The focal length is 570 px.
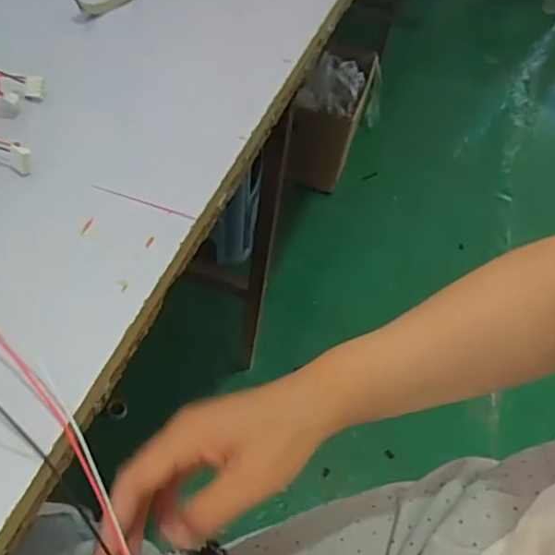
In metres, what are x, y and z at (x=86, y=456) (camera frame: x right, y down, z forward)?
(-0.097, 0.091, 0.283)

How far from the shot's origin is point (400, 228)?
1.849 metres

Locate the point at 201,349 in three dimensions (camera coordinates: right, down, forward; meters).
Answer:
(-0.144, 0.137, 1.079)

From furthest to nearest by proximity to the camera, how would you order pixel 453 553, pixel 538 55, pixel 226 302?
pixel 538 55 > pixel 226 302 > pixel 453 553

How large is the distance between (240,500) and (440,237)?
1719mm

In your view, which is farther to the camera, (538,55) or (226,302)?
(538,55)

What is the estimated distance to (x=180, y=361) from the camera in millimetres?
1070

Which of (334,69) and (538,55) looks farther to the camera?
(538,55)

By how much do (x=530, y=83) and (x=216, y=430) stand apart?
2.241 meters

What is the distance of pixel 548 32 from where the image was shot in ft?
8.100

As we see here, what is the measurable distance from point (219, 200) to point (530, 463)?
30.0cm

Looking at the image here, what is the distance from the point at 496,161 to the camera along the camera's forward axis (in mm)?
1942

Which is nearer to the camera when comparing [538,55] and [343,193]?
[343,193]

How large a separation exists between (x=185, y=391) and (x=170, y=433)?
80.8cm

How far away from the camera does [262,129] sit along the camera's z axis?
47.2cm

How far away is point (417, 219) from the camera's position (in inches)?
73.57

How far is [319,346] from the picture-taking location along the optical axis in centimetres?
128.7

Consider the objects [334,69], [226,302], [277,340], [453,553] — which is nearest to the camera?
[453,553]

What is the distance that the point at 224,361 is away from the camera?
112.9 centimetres

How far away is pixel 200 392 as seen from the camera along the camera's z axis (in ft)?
3.671

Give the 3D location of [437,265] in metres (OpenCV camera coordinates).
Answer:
(0.519, -0.038, 1.925)

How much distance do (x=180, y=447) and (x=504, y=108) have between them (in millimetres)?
2016

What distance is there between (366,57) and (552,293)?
1451mm
